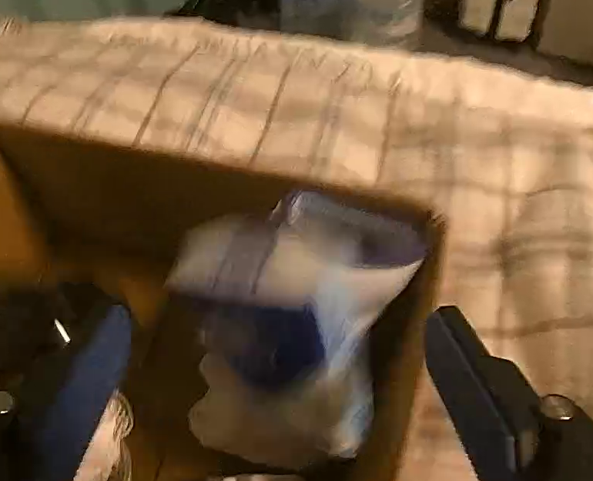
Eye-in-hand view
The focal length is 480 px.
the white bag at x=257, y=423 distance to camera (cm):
19.3
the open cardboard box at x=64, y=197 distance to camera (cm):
23.6
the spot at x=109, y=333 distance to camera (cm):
10.3
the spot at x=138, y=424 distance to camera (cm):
23.2
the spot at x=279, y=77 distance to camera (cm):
38.6
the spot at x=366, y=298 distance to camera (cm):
16.4
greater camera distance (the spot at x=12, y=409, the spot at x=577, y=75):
spot at x=577, y=75
